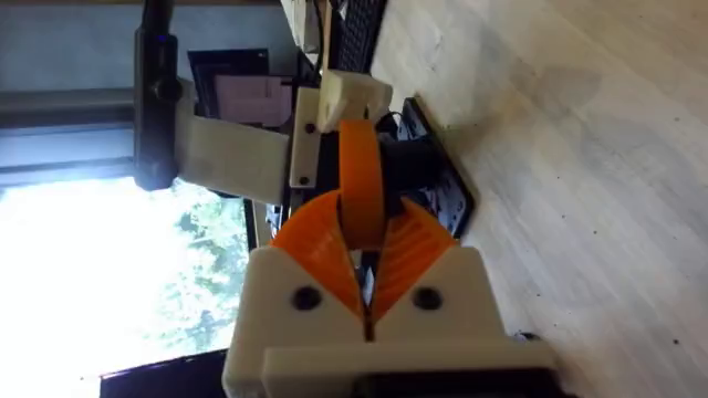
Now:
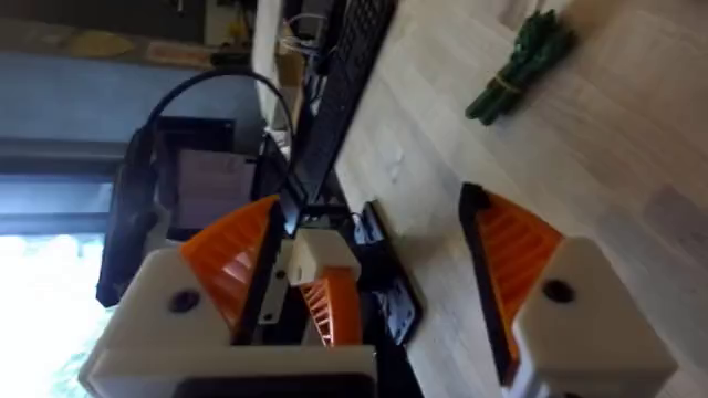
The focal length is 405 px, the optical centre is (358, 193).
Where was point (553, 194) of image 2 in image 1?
[629, 31]
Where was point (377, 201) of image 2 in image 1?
[419, 96]
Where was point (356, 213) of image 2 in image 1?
[397, 112]
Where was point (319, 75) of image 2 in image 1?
out of view
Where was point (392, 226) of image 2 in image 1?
[436, 118]
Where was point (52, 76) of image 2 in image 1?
[88, 27]
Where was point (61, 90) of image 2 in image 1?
[99, 40]
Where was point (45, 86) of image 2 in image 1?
[84, 38]
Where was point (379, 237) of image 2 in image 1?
[423, 132]
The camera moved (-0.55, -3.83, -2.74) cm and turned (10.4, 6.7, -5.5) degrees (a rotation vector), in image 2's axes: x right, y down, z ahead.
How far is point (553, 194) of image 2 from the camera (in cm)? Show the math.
Match in image 1: (629, 31)
Lens distortion: small
Without the rotation = (629, 31) rotated by (-10.4, -6.7, 5.5) degrees = (564, 140)
Disparity in y = 140 − 194 = -54 px
Pixels from centre = 140 − 193 = -53 px
Depth = (focal length × move down − pixels from centre × move ahead) ÷ disparity = (405 × (-3.83) − (-53) × (-2.74)) ÷ (-54) = (-1551.15 − 145.22) ÷ (-54) = -1696.37 ÷ (-54) = 31.4 cm
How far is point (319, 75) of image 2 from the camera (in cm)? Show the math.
Match in image 1: out of view, so can't triangulate
Depth by eye ≈ 92.3 cm
